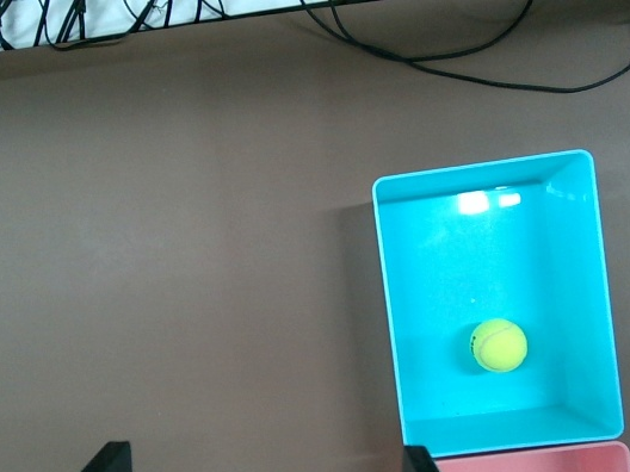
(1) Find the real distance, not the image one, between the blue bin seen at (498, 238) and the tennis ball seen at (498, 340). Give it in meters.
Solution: Looks like 0.141 meters.
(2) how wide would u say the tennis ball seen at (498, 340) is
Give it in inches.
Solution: I'd put it at 2.5 inches.
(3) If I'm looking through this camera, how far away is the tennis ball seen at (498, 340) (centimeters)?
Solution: The depth is 54.9 centimeters.
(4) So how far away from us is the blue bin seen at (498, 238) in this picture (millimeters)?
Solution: Roughly 606 millimeters.
